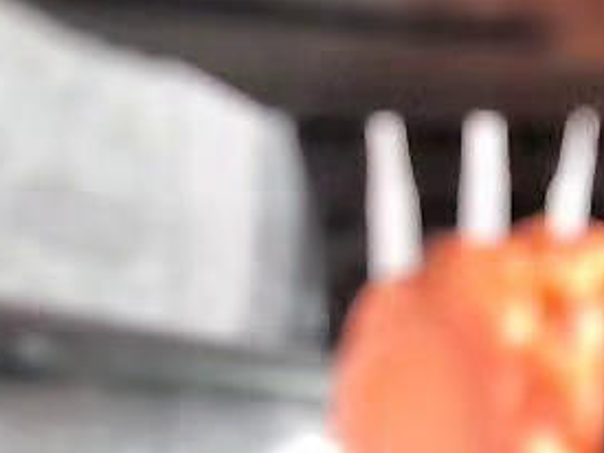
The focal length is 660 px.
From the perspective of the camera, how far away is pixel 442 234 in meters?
0.138

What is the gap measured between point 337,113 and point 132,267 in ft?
1.972

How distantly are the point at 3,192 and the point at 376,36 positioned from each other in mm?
598

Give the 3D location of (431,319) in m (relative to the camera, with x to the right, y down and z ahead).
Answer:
(0.023, 0.017, 0.123)

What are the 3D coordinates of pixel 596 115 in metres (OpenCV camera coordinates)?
(0.035, -0.014, 0.077)

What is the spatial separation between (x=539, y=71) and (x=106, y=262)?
61.9 cm

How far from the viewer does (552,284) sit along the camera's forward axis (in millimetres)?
120

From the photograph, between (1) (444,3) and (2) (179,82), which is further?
(2) (179,82)

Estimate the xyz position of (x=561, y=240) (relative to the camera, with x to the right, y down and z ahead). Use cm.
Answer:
(5.1, 0.2, 12.8)

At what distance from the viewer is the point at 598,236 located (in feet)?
0.417

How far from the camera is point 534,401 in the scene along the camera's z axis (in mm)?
107

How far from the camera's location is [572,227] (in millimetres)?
137

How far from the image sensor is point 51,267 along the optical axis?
62.8 cm

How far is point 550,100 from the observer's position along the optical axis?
0.241ft

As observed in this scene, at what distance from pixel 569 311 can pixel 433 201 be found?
0.117 feet

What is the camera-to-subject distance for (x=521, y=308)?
0.379ft

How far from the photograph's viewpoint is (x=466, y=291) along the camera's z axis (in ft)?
0.397

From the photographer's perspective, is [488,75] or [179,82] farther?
[179,82]

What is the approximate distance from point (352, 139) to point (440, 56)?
50 millimetres

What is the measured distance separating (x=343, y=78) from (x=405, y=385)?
0.069 metres
